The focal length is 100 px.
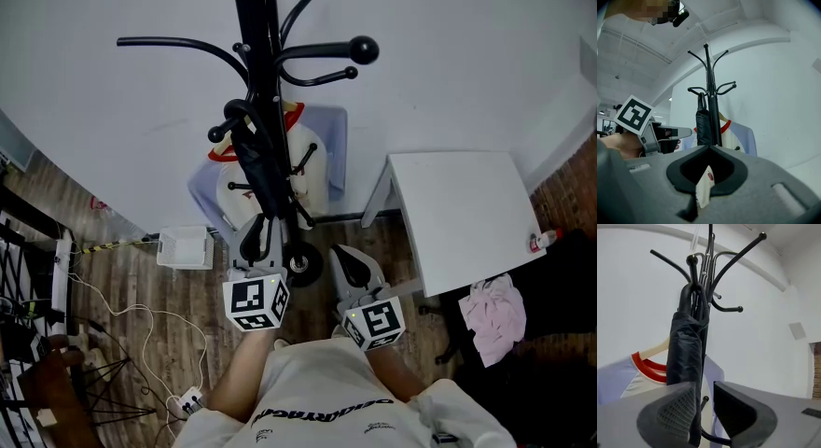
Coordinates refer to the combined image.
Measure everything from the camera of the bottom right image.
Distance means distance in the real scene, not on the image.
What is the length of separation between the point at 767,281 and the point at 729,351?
109.7 centimetres

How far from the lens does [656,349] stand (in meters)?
0.24

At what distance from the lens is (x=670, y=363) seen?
6.55 inches

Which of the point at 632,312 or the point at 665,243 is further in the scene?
the point at 665,243

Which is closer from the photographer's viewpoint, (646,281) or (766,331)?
(646,281)

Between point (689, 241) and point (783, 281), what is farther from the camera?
point (783, 281)

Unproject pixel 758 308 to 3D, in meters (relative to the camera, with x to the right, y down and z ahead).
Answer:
(0.472, -0.261, 0.892)

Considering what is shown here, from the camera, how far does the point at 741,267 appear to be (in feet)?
3.06

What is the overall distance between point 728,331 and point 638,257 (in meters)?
0.86

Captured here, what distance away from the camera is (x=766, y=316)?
3.051ft

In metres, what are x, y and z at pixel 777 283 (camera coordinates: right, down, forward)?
(0.947, -0.704, 1.133)

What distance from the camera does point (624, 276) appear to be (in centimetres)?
46.5

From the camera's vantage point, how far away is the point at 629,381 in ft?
0.60

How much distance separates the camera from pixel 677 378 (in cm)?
15.9

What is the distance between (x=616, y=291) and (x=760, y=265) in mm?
1429

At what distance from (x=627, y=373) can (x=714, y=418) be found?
15.48 inches

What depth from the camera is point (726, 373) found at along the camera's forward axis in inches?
24.88
